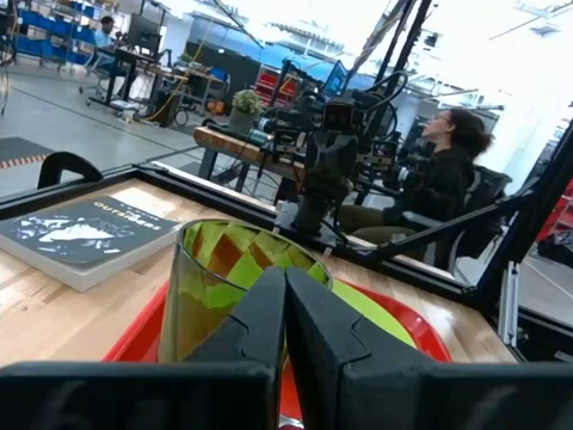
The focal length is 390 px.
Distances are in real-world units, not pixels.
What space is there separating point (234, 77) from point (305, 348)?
18.350 feet

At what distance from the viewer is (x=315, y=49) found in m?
5.231

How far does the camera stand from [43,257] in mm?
389

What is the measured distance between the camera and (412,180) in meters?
2.144

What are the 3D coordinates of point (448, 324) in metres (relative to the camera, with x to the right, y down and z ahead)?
(0.271, 0.184, 0.673)

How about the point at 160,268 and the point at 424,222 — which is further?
the point at 424,222

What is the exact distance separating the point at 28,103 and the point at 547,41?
630.8 centimetres

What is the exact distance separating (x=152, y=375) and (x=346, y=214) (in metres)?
2.237

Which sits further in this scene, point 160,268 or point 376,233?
point 376,233

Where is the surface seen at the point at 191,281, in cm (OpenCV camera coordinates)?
(-4.0, 2.8, 15.9)

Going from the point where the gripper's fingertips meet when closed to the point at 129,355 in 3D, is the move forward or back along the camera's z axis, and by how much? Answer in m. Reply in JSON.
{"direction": "forward", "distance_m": 0.213}

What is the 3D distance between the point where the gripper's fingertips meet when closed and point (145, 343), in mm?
289

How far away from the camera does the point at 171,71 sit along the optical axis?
17.204 ft

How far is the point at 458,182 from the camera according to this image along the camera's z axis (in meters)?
2.070

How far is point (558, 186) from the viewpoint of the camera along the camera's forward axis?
714 mm

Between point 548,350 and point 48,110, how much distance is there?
5355mm

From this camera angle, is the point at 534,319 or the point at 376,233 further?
the point at 376,233

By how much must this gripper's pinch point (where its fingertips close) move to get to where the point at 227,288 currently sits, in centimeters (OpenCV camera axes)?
(-2.4, 1.0, 4.4)

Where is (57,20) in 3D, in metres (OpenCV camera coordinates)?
(-3.071, -2.612, 4.916)

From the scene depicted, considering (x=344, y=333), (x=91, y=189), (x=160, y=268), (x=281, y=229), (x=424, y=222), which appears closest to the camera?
(x=344, y=333)

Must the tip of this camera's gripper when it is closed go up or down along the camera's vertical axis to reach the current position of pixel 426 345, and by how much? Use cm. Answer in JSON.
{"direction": "down", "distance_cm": 15.1}

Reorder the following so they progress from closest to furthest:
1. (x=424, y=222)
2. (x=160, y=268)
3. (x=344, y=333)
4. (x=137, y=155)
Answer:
1. (x=344, y=333)
2. (x=160, y=268)
3. (x=424, y=222)
4. (x=137, y=155)

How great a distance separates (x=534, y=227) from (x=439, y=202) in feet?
4.538

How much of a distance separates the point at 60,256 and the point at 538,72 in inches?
228.80

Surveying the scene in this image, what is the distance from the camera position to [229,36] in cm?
524.9

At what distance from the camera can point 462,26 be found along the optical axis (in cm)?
501.6

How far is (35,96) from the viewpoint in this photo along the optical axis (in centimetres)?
485.9
